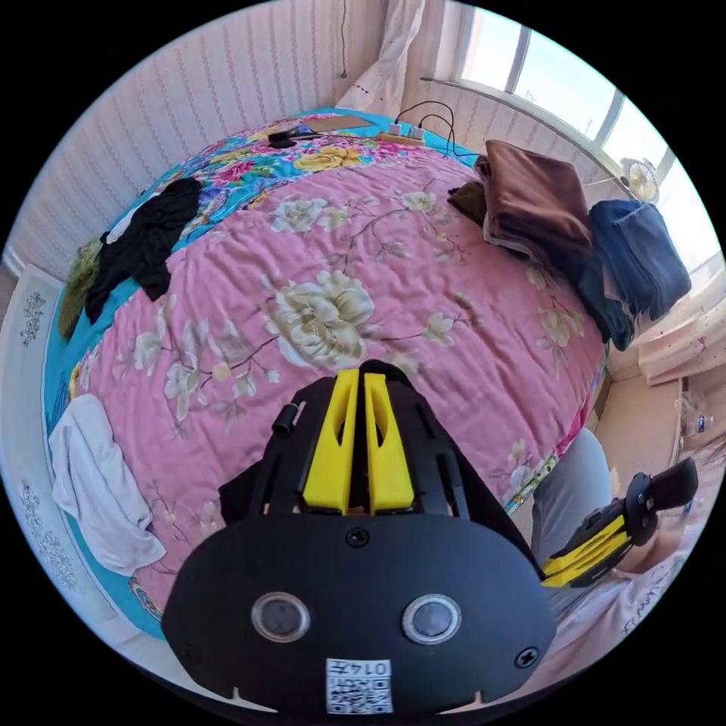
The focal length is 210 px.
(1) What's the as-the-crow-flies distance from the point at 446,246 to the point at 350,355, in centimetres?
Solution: 31.1
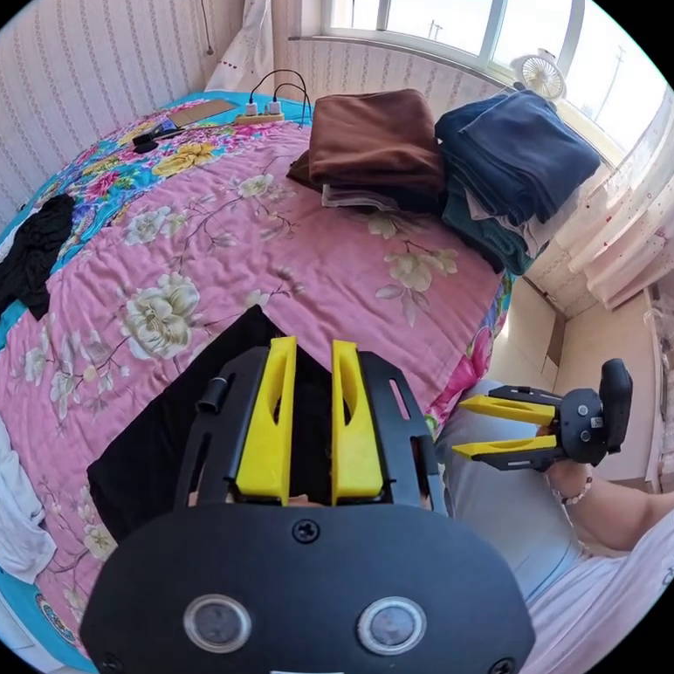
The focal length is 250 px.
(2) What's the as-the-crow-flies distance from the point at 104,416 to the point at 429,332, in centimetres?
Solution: 59.8
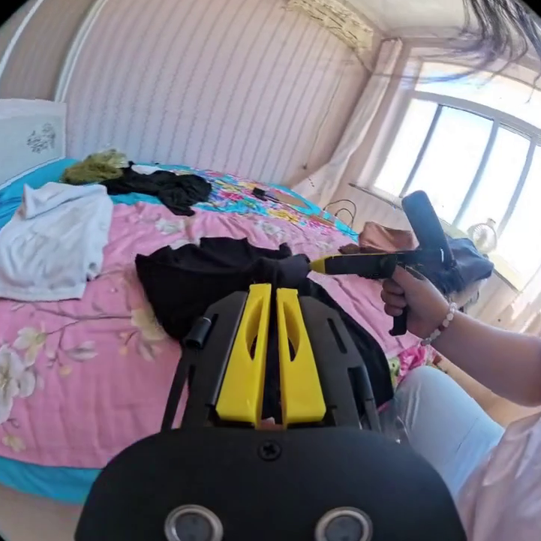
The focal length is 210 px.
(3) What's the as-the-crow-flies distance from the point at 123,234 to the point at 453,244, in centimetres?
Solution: 127.2
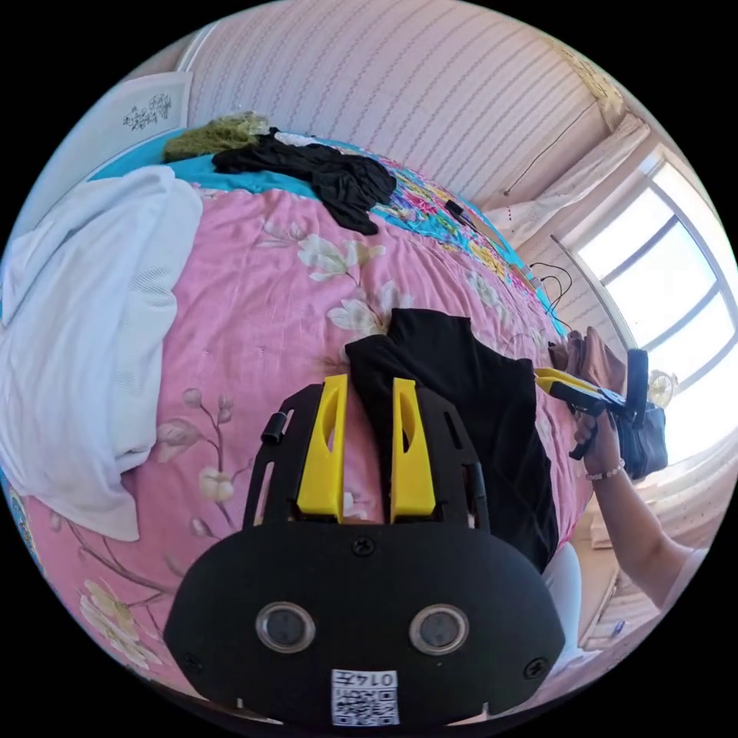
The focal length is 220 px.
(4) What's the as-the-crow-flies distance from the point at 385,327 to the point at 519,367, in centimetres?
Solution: 26.4
